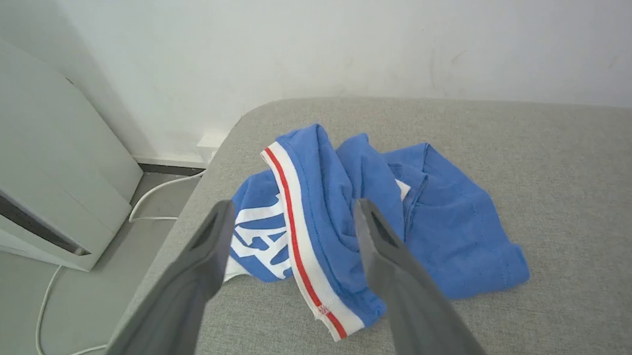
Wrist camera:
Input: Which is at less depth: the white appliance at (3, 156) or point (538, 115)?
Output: Of point (538, 115) and the white appliance at (3, 156), the one nearer the lens is point (538, 115).
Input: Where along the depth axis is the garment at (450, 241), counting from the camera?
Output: Relative to the camera, the garment at (450, 241) sits at a depth of 24.6 centimeters.
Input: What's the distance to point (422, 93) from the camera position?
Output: Measured from the camera, point (422, 93) is 55.4 centimeters away.
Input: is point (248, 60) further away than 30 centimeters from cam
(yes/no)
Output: yes
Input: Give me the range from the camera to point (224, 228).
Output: Point (224, 228) lies at roughly 8.8 centimeters from the camera.
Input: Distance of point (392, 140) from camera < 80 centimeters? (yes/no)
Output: yes
